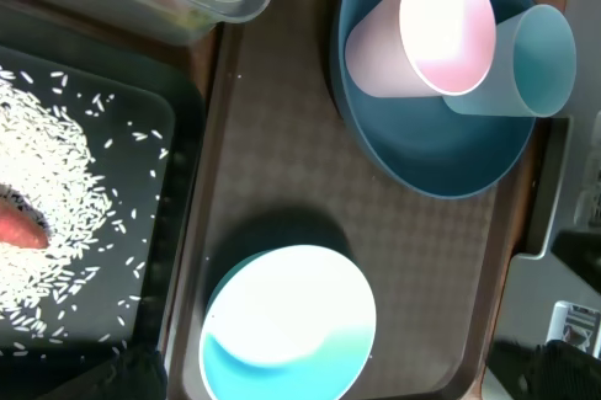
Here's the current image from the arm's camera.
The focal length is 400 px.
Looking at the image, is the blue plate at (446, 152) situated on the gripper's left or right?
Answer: Right
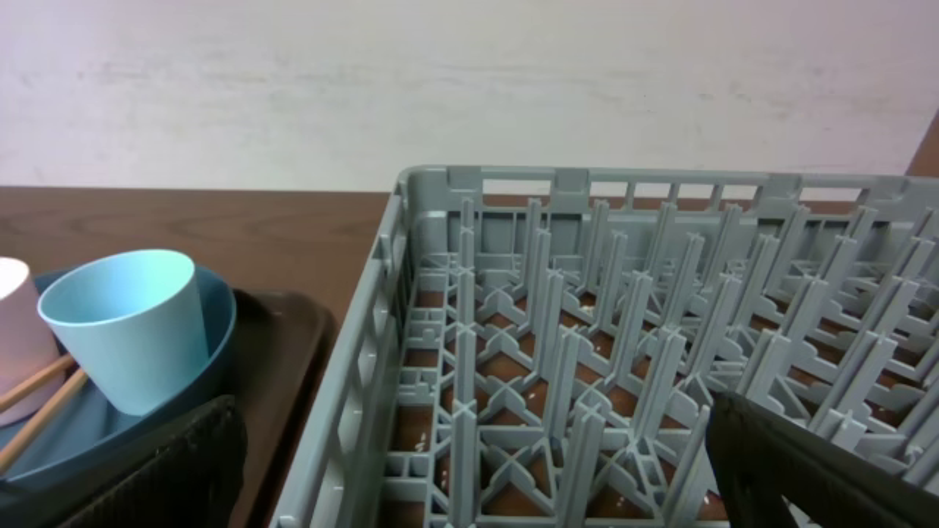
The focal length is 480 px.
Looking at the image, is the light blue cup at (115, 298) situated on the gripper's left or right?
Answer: Left
